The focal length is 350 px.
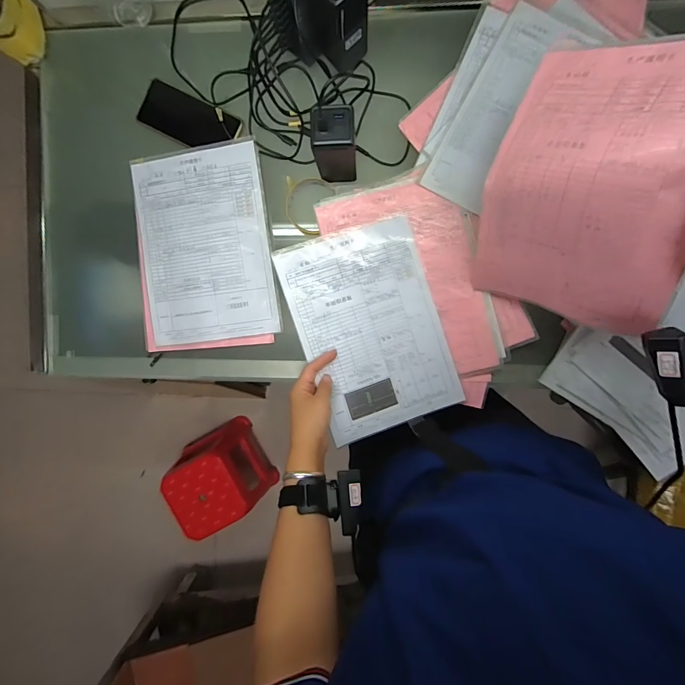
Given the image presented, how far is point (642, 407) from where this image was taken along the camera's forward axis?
0.536 metres

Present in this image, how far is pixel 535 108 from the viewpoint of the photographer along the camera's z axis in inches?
14.91

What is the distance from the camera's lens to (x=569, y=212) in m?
0.376

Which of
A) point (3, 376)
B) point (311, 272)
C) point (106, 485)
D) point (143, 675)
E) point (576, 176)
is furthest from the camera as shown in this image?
point (106, 485)

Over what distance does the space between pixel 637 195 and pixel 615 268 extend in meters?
0.080

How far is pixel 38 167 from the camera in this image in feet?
1.872

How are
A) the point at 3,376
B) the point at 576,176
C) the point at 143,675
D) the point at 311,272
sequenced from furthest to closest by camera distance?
1. the point at 3,376
2. the point at 143,675
3. the point at 311,272
4. the point at 576,176

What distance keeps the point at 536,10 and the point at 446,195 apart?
280mm

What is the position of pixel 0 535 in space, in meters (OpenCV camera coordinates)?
(-1.650, 0.922, 1.750)

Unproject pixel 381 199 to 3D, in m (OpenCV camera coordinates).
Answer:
(0.058, -0.218, 0.523)

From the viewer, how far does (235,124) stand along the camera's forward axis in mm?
530

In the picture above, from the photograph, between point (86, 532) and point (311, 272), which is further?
point (86, 532)

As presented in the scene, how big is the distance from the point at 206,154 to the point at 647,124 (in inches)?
21.48

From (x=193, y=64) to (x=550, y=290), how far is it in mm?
740

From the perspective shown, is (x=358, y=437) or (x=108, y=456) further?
(x=108, y=456)

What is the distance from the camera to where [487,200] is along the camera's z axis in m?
0.438

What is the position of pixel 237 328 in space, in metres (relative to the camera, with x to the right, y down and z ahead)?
(-0.169, -0.024, 0.567)

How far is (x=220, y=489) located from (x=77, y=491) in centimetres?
128.3

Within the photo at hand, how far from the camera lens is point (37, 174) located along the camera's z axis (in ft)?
1.878

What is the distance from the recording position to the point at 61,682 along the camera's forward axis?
66.22 inches

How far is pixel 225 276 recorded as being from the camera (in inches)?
22.08

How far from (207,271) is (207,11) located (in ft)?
1.349

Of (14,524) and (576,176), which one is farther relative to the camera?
(14,524)
